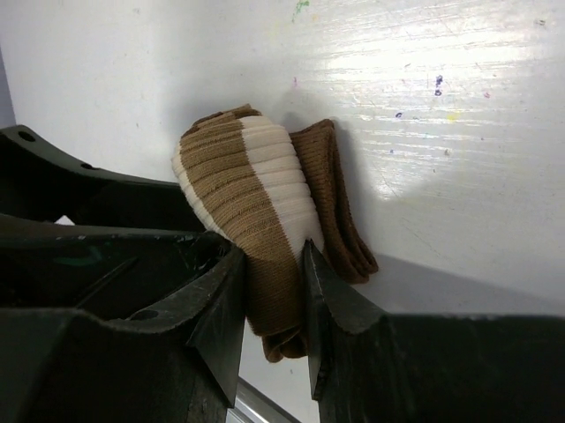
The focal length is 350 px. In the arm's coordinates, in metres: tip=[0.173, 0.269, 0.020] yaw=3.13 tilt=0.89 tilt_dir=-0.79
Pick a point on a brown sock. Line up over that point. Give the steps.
Brown sock: at (351, 260)
Where the gripper would land: (307, 239)
Gap right in the picture ≈ 0.029 m
Gap up in the picture ≈ 0.001 m
Picture right, in the arm's axes = (cos(yaw), sin(yaw)) = (cos(3.13), sin(3.13)) = (-1.000, 0.012)
Picture up, in the arm's axes = (-sin(yaw), cos(yaw)) = (-0.012, -1.000)
Move = gap right × picture right + gap up × picture up = 0.029 × (-1.000, 0.012) + 0.001 × (-0.012, -1.000) = (-0.029, -0.001) m
Target = tip + move = (0.173, 0.269) + (-0.029, -0.001) = (0.144, 0.268) m
Distance to move = √((-0.029)² + (-0.001)²) = 0.029 m
Lined up before moving (within 0.02 m)? 0.029 ≥ 0.02, so no
